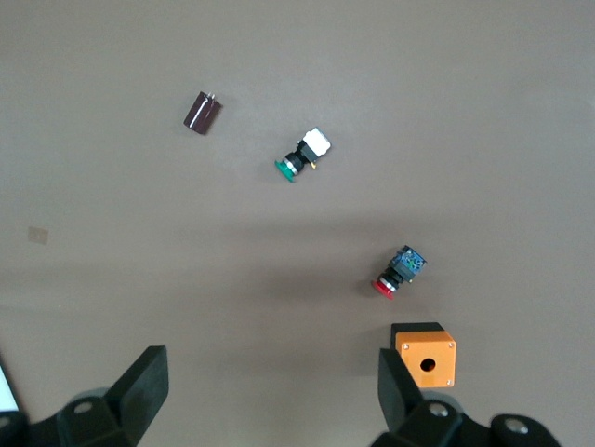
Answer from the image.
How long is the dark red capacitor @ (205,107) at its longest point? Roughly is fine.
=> ~5 centimetres
